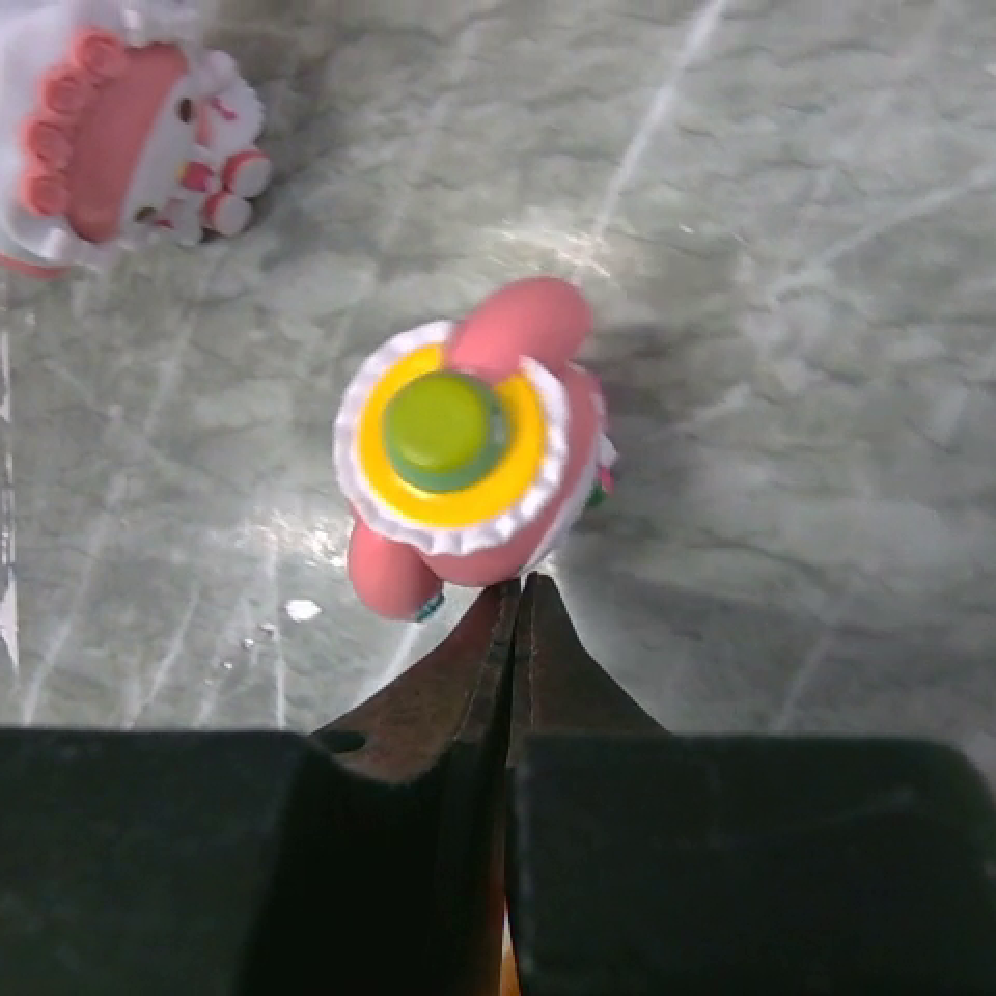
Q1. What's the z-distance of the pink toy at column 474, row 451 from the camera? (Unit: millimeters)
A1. 121

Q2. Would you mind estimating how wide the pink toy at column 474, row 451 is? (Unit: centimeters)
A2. 4.4

